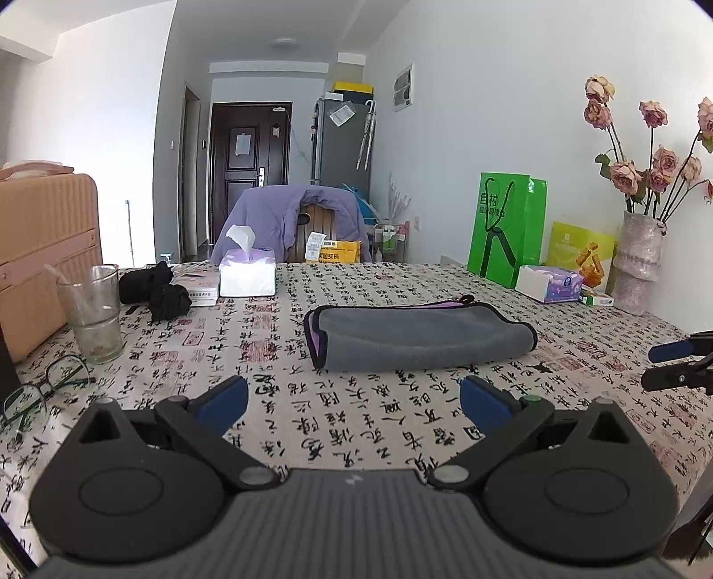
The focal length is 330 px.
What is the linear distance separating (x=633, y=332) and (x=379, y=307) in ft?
1.820

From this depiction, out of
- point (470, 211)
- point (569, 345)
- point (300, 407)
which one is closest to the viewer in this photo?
point (300, 407)

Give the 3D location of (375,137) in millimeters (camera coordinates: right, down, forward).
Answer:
(201, -1579, 3053)

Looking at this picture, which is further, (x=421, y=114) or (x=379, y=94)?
(x=379, y=94)

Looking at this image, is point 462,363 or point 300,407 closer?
point 300,407

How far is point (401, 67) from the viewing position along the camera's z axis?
2272 mm

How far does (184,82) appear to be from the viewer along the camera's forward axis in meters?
2.703

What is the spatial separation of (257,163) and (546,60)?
4.440m

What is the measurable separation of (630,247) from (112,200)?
10.981 feet

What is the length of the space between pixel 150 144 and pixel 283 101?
8.878 feet

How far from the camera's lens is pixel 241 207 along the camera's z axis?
1.169m

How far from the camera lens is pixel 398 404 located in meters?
0.325

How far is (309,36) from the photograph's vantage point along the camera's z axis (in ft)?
9.961

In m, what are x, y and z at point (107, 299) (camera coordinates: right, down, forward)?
(-0.300, 0.004, 0.321)

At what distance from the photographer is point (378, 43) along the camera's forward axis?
9.257 ft

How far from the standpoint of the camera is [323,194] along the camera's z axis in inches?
46.96

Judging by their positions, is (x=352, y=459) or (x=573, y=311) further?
(x=573, y=311)

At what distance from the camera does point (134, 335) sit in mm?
407

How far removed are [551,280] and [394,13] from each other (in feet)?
10.125

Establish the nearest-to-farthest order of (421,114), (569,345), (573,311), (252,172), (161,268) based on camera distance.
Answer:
(569,345) → (161,268) → (573,311) → (421,114) → (252,172)

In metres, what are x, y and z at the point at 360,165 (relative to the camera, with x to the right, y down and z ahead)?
(0.056, -1.334, 3.218)

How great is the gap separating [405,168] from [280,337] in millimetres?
2238

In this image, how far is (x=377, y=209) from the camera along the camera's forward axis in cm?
309.2
